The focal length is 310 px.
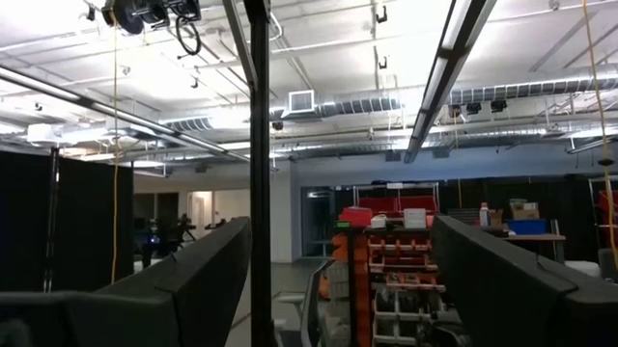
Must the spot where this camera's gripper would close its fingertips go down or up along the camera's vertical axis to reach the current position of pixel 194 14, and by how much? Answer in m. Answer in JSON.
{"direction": "up", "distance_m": 1.236}

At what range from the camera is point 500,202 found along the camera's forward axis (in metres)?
4.43

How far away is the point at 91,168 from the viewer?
2.09 meters

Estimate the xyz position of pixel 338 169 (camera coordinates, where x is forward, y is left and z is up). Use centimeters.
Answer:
(540.1, -49.1, 11.1)

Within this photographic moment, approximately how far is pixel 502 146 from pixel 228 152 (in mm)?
4319

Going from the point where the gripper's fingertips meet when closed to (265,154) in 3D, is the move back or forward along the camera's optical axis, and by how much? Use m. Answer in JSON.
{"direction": "forward", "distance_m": 0.592}

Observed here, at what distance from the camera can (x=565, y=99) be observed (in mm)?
4186

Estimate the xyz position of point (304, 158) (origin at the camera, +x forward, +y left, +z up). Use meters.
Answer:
(5.593, 0.094, 0.304)

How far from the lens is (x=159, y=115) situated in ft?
14.33

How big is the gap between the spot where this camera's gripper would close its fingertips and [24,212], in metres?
2.32

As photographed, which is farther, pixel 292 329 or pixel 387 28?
pixel 387 28

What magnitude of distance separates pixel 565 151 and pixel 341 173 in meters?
3.39

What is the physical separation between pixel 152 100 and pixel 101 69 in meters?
0.82

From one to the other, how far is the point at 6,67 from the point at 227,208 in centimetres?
318.9

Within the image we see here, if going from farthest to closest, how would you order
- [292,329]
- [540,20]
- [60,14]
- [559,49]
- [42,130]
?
[42,130] > [559,49] > [540,20] > [60,14] > [292,329]

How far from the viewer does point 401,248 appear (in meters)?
2.19

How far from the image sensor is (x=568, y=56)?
3.40 m

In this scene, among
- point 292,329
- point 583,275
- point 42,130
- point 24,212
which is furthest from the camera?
point 42,130

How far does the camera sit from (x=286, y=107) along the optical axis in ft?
13.55

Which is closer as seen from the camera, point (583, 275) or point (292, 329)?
point (583, 275)

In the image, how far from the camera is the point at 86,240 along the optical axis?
6.723 feet

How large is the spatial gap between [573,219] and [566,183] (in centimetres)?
51.5

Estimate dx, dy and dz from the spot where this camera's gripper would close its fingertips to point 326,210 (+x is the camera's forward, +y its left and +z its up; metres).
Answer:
(5.070, -0.269, -0.561)

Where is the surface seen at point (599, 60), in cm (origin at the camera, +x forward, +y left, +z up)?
(339.8, -316.8, 126.6)

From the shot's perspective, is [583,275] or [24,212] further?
[24,212]

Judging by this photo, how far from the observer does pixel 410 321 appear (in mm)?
2118

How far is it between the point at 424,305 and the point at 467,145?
3544 millimetres
